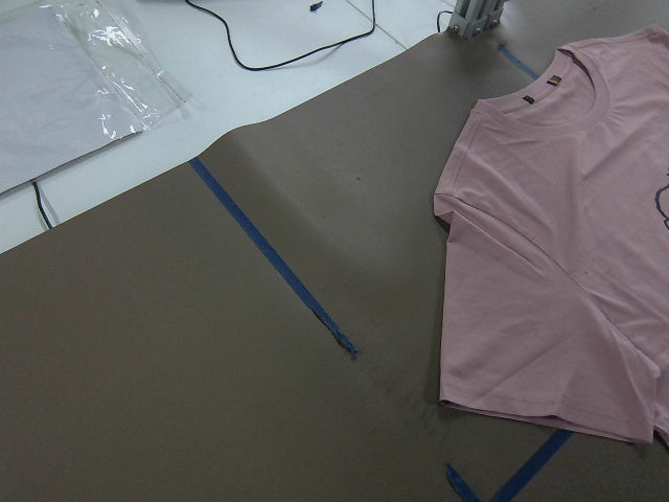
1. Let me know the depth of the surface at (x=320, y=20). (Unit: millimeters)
774 millimeters
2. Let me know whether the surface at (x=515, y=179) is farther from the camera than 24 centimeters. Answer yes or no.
Yes
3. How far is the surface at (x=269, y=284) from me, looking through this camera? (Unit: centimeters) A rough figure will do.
42 centimeters
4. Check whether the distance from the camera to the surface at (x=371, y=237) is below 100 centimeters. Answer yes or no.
Yes
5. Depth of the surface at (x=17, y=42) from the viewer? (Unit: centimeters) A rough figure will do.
68 centimeters
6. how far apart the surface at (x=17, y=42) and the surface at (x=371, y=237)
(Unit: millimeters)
607 millimeters
